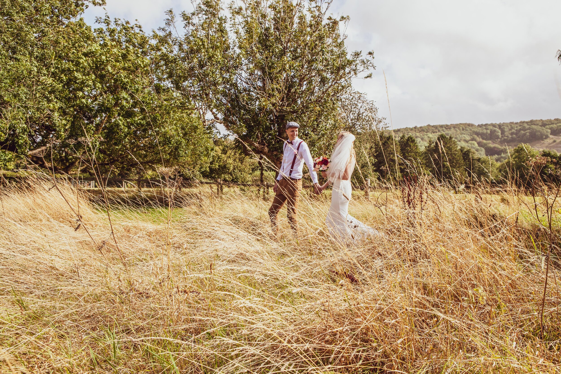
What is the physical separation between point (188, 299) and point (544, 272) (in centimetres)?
268

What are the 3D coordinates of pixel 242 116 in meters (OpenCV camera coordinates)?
(-1.61, -3.00, 12.05)

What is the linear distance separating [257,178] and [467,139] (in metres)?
58.9

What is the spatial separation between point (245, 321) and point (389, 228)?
4.54 feet

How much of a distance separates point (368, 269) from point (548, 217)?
135cm

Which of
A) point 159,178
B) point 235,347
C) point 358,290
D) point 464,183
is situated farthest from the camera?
point 464,183

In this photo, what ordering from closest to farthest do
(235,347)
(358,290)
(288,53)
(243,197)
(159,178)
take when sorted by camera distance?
1. (235,347)
2. (358,290)
3. (159,178)
4. (243,197)
5. (288,53)

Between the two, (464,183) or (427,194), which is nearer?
(427,194)

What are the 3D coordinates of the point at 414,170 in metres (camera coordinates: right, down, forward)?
(1.54, -0.19, 3.24)

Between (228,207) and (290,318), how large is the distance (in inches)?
149

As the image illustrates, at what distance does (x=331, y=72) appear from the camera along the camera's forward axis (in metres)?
12.3

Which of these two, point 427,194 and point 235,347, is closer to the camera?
point 235,347

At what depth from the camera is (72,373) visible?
1514mm

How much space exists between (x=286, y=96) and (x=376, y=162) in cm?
3382

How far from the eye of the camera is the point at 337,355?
1471mm

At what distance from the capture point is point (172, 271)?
2.34 metres

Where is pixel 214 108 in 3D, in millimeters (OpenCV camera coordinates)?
(-2756, -3296, 11828)

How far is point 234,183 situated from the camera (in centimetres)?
1028

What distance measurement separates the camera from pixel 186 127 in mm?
14633

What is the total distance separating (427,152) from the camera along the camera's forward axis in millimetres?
42781

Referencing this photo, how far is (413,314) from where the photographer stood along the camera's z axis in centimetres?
164

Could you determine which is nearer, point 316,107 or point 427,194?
point 427,194

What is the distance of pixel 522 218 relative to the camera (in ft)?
14.2
